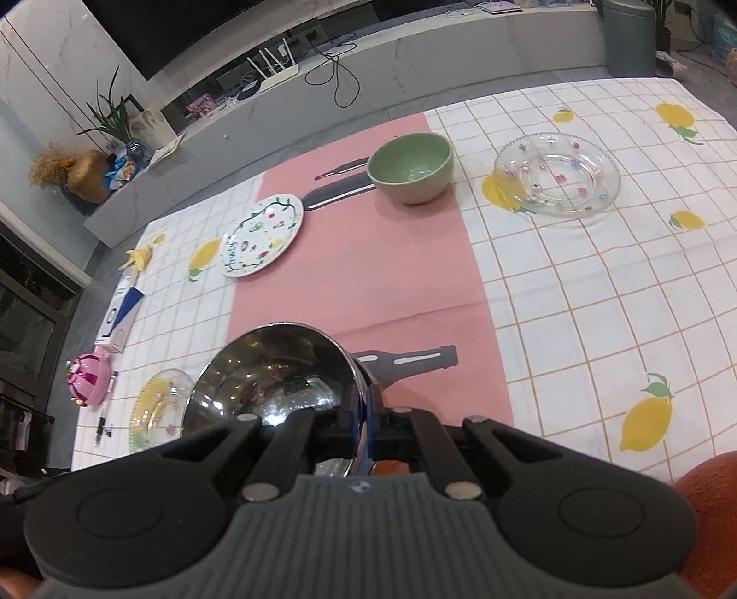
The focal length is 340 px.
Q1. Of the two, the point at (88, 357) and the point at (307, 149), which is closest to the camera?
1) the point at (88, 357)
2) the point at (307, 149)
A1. 1)

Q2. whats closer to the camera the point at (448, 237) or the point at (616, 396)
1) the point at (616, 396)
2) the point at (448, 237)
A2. 1)

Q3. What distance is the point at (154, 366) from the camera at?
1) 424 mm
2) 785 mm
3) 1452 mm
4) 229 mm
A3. 1)

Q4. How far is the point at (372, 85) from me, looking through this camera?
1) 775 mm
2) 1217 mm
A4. 2)

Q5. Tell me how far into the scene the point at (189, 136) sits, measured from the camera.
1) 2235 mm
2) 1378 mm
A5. 2)

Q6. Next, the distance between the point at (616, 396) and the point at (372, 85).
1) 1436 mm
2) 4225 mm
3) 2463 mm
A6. 1)

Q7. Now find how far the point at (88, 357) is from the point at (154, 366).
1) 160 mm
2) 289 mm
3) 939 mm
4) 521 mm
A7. 1)

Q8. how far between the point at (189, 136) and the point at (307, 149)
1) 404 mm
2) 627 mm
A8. 2)

